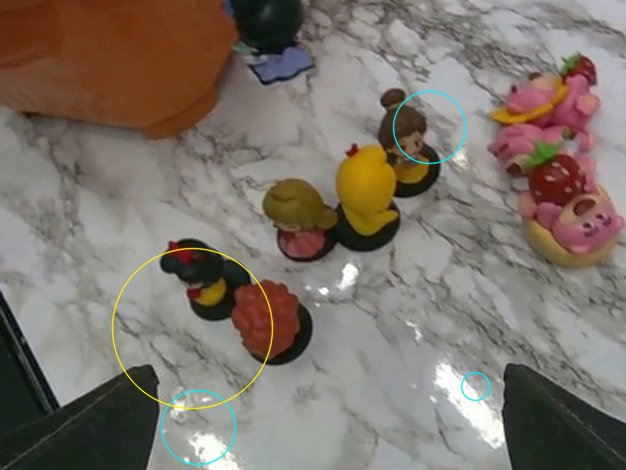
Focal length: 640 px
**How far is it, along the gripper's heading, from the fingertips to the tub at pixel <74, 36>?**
approximately 29.8 cm

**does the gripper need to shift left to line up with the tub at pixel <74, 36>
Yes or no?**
yes

